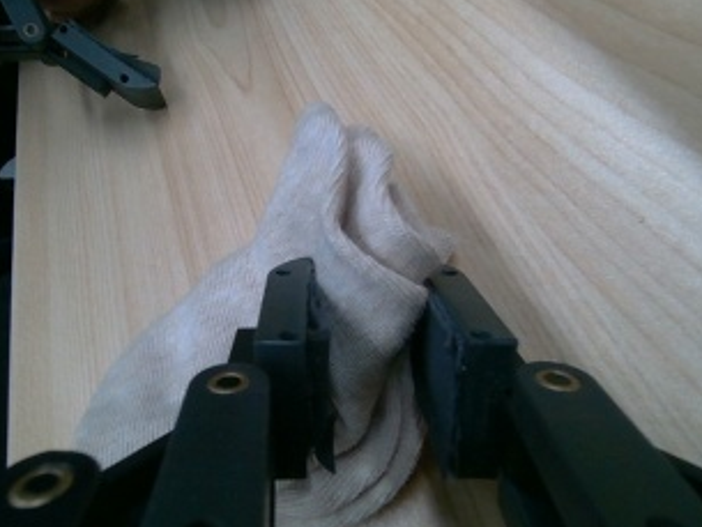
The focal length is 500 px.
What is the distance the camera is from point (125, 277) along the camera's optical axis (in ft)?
0.55

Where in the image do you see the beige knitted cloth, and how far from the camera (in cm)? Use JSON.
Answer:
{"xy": [339, 268], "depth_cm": 8.7}

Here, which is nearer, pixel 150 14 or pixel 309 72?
pixel 309 72

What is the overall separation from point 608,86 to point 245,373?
0.11 meters

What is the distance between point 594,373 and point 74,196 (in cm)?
19.9

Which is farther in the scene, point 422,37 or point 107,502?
point 422,37

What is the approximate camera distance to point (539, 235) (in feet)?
0.37

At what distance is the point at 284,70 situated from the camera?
17.7 cm

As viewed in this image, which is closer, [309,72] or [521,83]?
[521,83]

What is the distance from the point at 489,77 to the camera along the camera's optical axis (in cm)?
13.8

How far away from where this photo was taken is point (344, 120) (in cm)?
15.3

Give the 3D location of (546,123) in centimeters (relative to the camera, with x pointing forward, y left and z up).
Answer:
(12.5, -4.7, 3.4)

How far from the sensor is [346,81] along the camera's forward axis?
0.526 ft

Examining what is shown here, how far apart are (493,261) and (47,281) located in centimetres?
16.6

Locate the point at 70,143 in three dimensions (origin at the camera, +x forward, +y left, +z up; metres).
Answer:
(0.223, 0.130, 0.056)

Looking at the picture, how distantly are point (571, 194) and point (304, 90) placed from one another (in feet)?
0.31

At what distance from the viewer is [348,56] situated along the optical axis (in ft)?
0.54

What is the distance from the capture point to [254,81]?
7.15 inches
